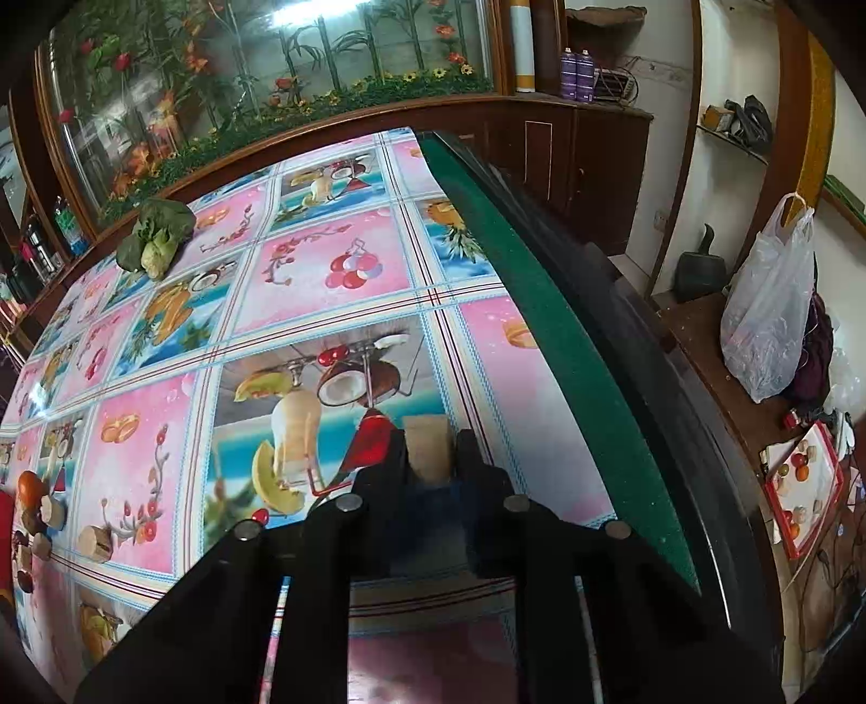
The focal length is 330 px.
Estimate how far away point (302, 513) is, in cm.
11.9
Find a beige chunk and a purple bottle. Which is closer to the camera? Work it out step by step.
Beige chunk: pixel (428, 434), depth ~ 11.6 cm
Purple bottle: pixel (584, 91), depth ~ 80.6 cm
Compare the depths: 11.6 < 80.6
Closer: beige chunk
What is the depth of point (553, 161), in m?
1.03
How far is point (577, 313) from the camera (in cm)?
17.0
